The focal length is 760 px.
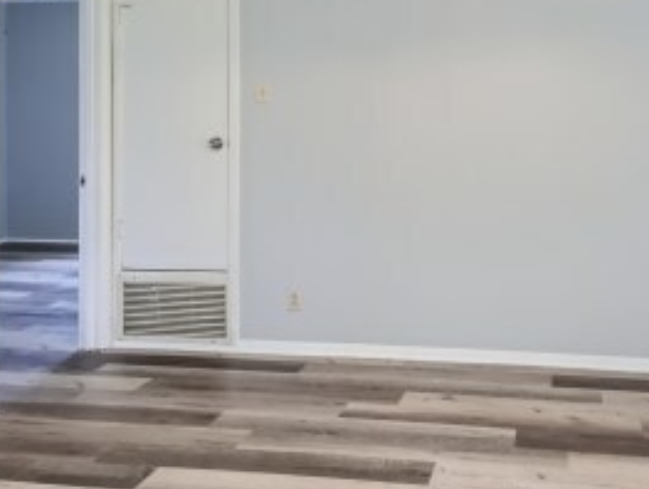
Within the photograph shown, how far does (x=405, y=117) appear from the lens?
4.08 m

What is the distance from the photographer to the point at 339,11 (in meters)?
4.09

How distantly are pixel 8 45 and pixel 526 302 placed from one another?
676cm

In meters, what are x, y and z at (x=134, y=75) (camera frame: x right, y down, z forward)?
(-1.09, -1.00, 4.50)

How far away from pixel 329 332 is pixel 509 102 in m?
1.62

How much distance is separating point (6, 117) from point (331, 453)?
22.2ft

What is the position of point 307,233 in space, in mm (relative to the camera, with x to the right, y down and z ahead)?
(-79, -81, 4349)

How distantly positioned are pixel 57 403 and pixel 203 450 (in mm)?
981

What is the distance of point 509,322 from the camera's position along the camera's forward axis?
161 inches

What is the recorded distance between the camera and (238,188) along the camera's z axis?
4435 millimetres

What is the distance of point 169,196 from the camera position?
4562 millimetres

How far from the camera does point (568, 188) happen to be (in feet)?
12.7

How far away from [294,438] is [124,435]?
0.71m

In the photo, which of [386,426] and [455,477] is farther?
[386,426]

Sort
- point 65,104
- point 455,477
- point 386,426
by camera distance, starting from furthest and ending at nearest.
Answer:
point 65,104
point 386,426
point 455,477

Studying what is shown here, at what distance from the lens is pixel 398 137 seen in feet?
13.5

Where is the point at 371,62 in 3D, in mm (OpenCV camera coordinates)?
(264, -1005, 4088)

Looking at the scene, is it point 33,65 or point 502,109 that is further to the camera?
point 33,65

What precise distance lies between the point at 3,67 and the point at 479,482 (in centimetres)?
740

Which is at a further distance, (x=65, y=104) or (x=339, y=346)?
(x=65, y=104)

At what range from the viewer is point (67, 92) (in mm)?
8373

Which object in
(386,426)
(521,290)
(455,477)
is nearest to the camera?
(455,477)

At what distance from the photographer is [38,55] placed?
8439mm
